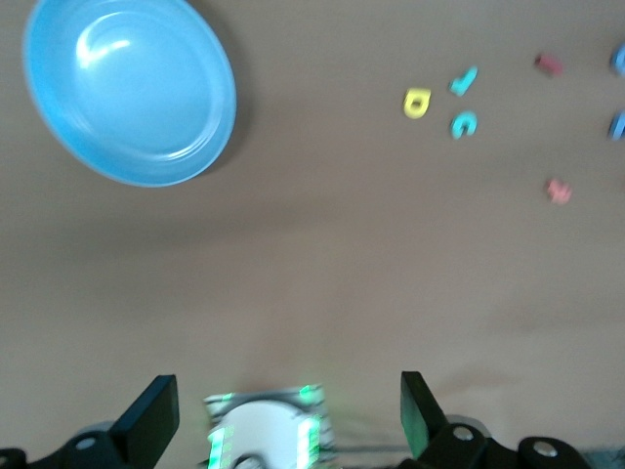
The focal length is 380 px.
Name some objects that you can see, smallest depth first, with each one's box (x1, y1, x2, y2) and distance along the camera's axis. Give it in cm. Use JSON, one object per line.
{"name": "blue plate", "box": [23, 0, 236, 187], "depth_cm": 38.7}
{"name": "blue plastic letter", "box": [449, 66, 479, 97], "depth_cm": 38.7}
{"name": "blue plastic letter", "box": [450, 111, 478, 140], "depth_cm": 41.2}

